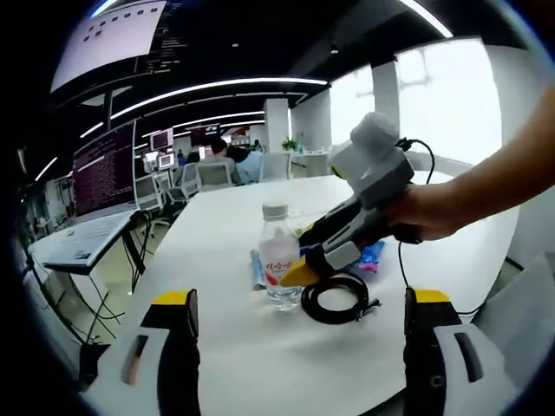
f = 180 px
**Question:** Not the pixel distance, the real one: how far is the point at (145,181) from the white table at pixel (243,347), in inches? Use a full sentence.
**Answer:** A string stretched from the point at (145,181) to the white table at pixel (243,347) would measure 102.7 in.

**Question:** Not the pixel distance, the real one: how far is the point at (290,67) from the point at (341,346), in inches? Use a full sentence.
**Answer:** A string stretched from the point at (290,67) to the point at (341,346) would measure 181.5 in.

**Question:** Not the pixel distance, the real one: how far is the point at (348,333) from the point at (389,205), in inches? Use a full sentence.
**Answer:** A string stretched from the point at (348,333) to the point at (389,205) would measure 7.6 in.

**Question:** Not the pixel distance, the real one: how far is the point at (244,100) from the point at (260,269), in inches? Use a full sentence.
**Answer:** A string stretched from the point at (244,100) to the point at (260,269) would measure 246.0 in.

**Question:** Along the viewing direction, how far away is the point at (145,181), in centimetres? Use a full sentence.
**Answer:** The distance from the camera to the point at (145,181) is 183.4 cm.

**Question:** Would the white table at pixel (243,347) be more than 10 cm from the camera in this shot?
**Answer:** Yes

